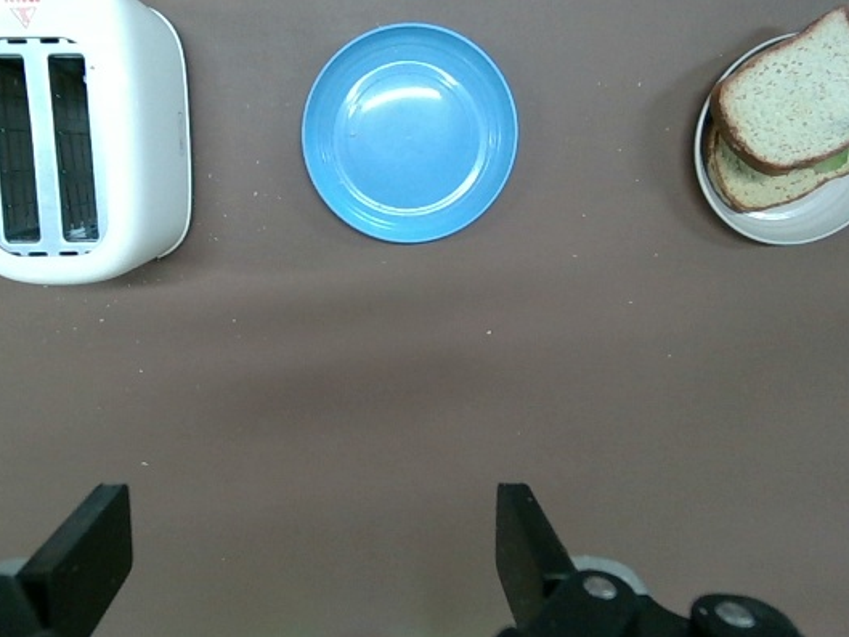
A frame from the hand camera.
Would you mind estimating how wide the blue plate is?
19.8 cm
Estimate the real-world distance between the bread slice near <787, 111> and the blue plate near <408, 114>.
33.1 cm
Tell me the distance from the viewpoint to the bread slice near <787, 111>.
53.9 cm
